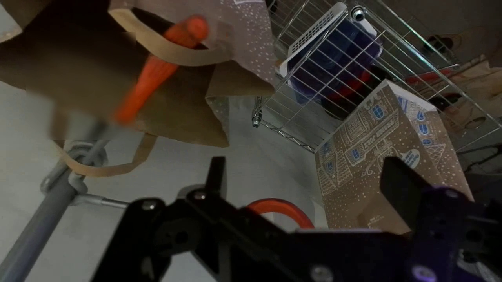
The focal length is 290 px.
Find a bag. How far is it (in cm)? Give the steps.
Location: (393, 126)
Opposite edges: (322, 192), (445, 131)
Apparent span = √((445 - 322)² + (192 - 131)²) = 137 px
True span ≈ 33.5 cm
Depth = focal length · true span / apparent span = 290 · 33.5 / 137 = 70.9 cm
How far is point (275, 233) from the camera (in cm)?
8.7
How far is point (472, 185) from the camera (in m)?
0.927
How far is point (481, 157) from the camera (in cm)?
92.4
